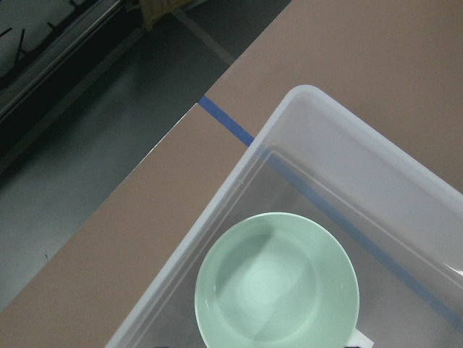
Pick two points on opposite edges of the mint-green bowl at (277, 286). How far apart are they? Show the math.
Actual span ≈ 12.1 cm
Edges: (197, 280), (356, 280)
Apparent span = 356 - 197 = 159 px
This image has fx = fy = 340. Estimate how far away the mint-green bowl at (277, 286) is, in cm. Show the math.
Depth = focal length × actual span / apparent span = 340 × 12.1 / 159 = 25.9 cm
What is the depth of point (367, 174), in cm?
25.4
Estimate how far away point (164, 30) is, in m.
1.169
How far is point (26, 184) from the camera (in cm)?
105.2
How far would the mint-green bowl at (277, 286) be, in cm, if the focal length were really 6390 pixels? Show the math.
Depth = focal length × actual span / apparent span = 6390 × 12.1 / 159 = 486.3 cm
